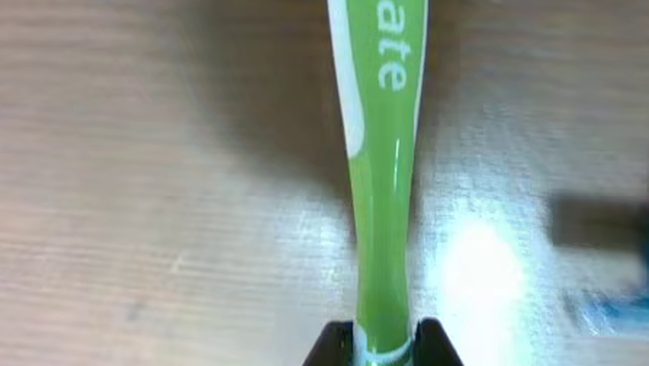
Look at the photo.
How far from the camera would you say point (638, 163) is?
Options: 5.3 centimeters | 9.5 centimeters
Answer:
9.5 centimeters
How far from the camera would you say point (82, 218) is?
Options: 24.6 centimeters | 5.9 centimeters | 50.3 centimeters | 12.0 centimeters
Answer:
12.0 centimeters
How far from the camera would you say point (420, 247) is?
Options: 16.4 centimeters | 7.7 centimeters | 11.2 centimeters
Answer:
11.2 centimeters
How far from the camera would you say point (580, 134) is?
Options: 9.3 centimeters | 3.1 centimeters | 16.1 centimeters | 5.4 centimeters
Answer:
9.3 centimeters
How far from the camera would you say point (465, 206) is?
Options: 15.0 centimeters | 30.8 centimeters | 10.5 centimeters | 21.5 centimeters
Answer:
10.5 centimeters
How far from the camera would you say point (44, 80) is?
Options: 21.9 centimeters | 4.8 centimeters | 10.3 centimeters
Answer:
10.3 centimeters
